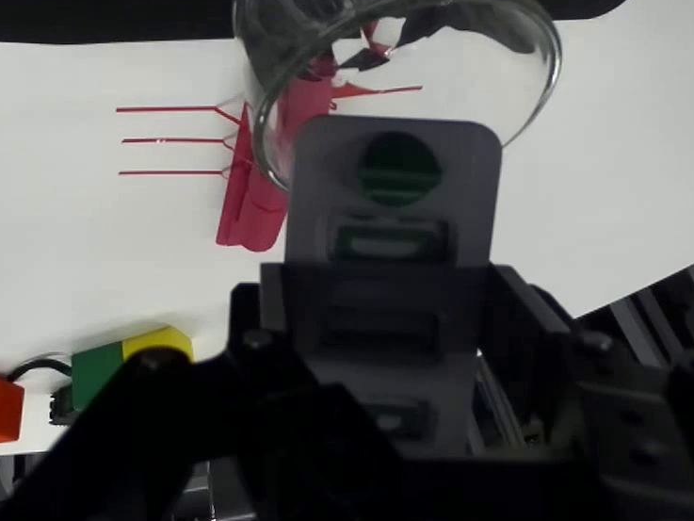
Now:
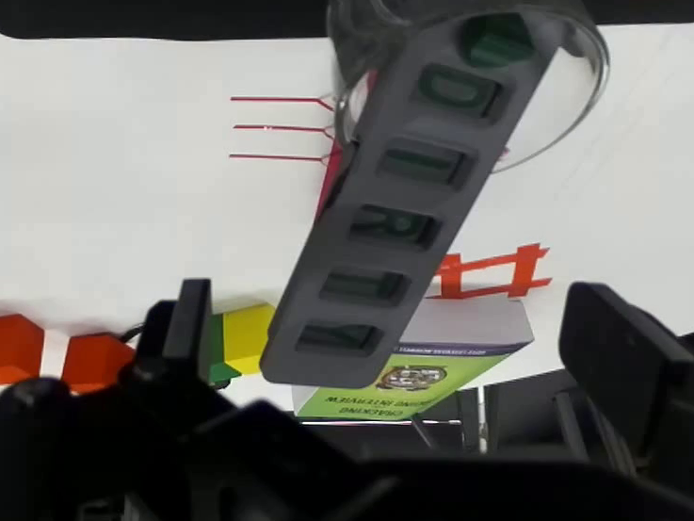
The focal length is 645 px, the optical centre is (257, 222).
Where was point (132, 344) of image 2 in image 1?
[22, 380]
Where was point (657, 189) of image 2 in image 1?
[552, 185]
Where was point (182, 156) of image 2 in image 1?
[64, 176]
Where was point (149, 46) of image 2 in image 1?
[14, 52]
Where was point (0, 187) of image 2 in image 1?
out of view
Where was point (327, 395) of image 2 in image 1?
hidden
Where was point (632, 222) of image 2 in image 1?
[528, 218]
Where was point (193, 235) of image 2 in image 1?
[83, 261]
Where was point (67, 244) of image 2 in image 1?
out of view
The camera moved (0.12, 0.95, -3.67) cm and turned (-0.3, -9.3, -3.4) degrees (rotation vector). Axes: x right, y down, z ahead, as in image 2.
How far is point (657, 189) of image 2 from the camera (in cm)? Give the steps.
Same point in image 1: (552, 185)
Lens distortion: small
With the camera's turn undone = (552, 185) rotated by (0.3, 9.3, 3.4) degrees = (692, 200)
Shift in x = 692 - 657 = 35 px
Pixels from centre = 692 - 257 = 435 px
Depth = (focal length * move right - pixels from centre * move ahead) / shift = (645 * 0.12 - 435 * (-3.67)) / 35 = (77.4 - (-1596.45)) / 35 = 1673.85 / 35 = 47.8 cm
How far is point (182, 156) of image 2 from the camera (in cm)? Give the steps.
Same point in image 1: (64, 176)
Lens distortion: small
With the camera's turn undone = (64, 176) rotated by (0.3, 9.3, 3.4) degrees = (177, 166)
Shift in y = 166 - 156 = 10 px
Pixels from centre = 166 - 222 = -56 px
Depth = (focal length * move down - pixels from centre * move ahead) / shift = (645 * 0.95 - (-56) * (-3.67)) / 10 = (612.75 - 205.52) / 10 = 407.23 / 10 = 40.7 cm
